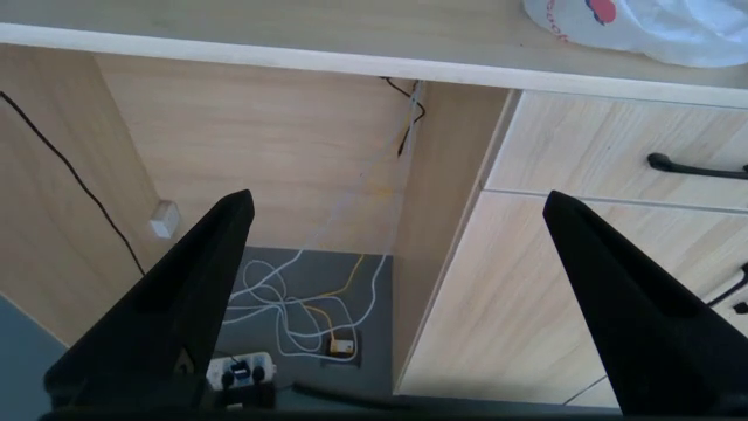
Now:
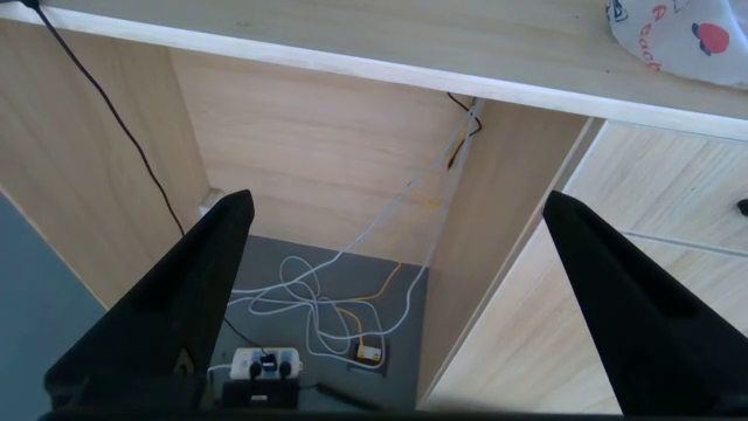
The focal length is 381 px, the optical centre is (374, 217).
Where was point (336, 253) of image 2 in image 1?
[296, 252]
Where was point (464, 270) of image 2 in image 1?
[421, 252]
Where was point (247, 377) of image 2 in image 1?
[220, 387]
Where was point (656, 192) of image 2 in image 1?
[577, 154]
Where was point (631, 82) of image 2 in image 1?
[542, 53]
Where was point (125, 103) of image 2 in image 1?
[50, 119]
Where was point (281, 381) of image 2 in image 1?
[255, 387]
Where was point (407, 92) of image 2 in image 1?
[348, 84]
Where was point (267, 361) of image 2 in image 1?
[238, 369]
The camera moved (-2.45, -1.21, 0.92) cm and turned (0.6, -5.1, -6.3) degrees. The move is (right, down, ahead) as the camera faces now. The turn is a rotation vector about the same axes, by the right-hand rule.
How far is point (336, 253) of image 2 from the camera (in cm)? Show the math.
Same point in image 1: (296, 252)
Lens distortion: small
Corrected for the turn = (296, 252) rotated by (-0.6, 5.1, 6.3) degrees = (327, 249)
Parallax in x = 327 - 336 = -9 px, too small to triangulate
Estimated depth ≈ 134.5 cm
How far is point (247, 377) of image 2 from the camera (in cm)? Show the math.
Same point in image 1: (220, 387)
Lens distortion: small
Corrected for the turn = (220, 387) rotated by (-0.6, 5.1, 6.3) degrees = (240, 370)
Parallax in x = 240 - 247 = -7 px, too small to triangulate
Estimated depth ≈ 106.4 cm
